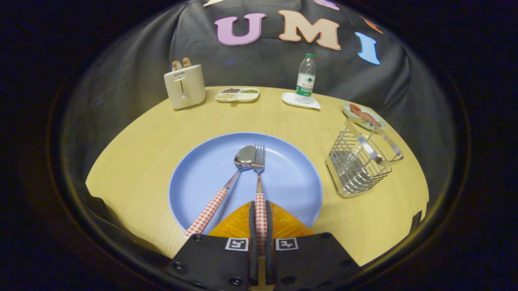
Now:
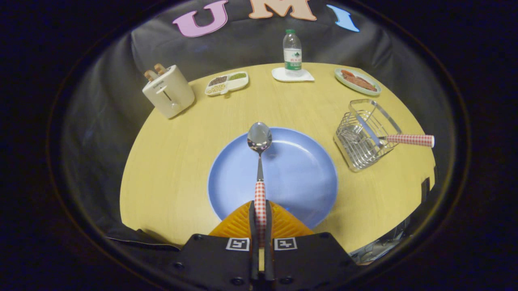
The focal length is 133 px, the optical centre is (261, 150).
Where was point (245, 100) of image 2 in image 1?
[248, 111]
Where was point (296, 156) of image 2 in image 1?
[281, 168]
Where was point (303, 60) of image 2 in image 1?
[315, 89]
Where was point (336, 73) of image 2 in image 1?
[344, 106]
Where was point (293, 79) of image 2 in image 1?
[300, 105]
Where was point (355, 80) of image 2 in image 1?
[361, 115]
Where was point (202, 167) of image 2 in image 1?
[181, 157]
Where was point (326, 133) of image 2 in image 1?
[319, 156]
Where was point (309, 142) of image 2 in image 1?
[298, 156]
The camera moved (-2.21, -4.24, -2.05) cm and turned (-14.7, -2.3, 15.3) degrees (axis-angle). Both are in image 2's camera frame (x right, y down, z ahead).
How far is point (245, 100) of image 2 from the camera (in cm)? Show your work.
Match in image 1: (248, 111)
Lens distortion: too large to triangulate
Depth ≈ 35.2 cm
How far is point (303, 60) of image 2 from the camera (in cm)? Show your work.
Match in image 1: (315, 89)
Lens distortion: too large to triangulate
Depth ≈ 52.7 cm
